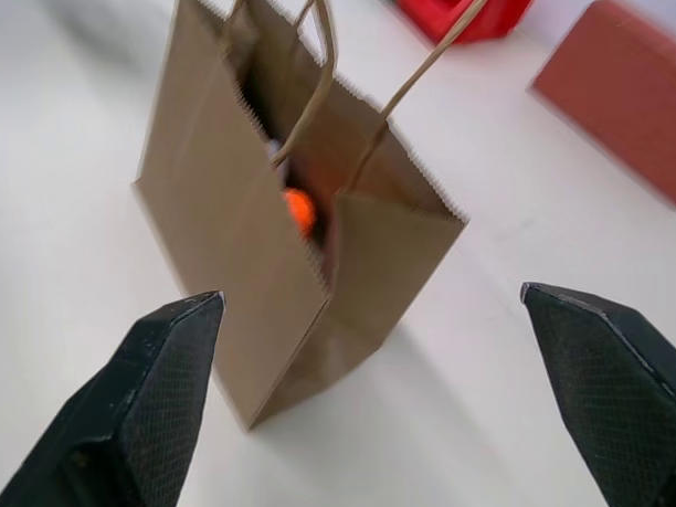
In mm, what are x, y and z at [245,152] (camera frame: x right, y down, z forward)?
(-41, -44, 191)

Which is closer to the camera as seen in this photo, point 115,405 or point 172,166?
point 115,405

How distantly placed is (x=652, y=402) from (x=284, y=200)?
0.137 m

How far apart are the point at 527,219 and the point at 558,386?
36.2 cm

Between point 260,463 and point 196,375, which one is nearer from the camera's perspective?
point 196,375

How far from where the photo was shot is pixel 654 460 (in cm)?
6.2

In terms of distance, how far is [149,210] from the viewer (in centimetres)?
30.0

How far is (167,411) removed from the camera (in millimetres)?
69

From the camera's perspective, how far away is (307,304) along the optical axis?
17.2 centimetres

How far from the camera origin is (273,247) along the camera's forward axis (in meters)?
0.184

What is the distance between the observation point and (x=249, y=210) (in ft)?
0.642

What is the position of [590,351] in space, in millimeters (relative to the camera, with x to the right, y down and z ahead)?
(44, 17, 76)

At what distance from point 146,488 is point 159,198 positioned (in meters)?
0.247

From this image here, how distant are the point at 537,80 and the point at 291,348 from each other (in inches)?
21.79

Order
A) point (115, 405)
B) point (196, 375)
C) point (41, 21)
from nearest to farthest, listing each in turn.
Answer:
1. point (115, 405)
2. point (196, 375)
3. point (41, 21)

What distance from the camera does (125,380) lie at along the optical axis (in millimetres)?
62

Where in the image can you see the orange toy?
(299, 211)

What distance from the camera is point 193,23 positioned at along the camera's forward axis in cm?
20.9
